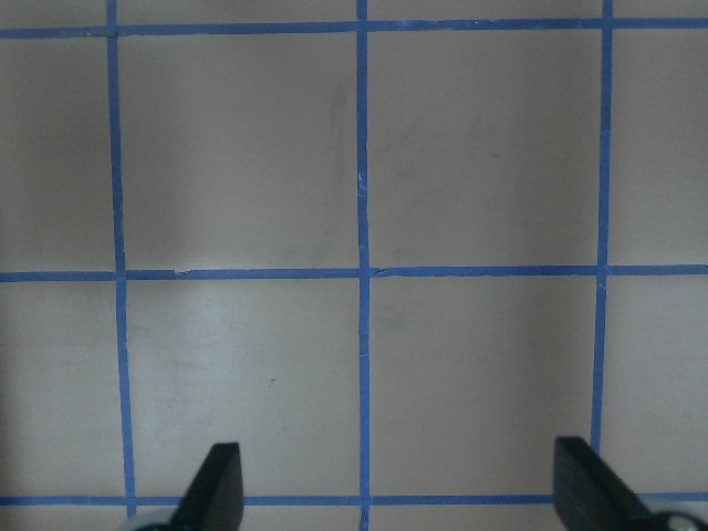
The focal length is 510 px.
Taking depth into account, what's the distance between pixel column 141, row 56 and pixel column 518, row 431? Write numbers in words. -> Fifty-three centimetres
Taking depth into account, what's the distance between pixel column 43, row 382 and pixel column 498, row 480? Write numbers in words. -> Forty-eight centimetres
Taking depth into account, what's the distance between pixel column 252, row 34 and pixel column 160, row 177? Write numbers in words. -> Seventeen centimetres
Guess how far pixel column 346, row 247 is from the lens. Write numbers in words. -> Fifty-two centimetres
